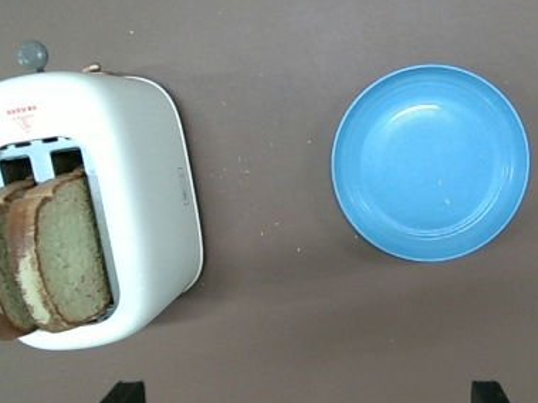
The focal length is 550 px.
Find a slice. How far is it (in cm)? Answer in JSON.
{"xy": [51, 227], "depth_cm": 38.7}
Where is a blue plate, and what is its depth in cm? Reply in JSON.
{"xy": [430, 156], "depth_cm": 57.1}
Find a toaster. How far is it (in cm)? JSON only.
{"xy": [39, 125], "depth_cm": 42.1}
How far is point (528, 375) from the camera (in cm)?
60.4
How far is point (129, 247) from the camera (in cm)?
43.4
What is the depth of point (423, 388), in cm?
60.9
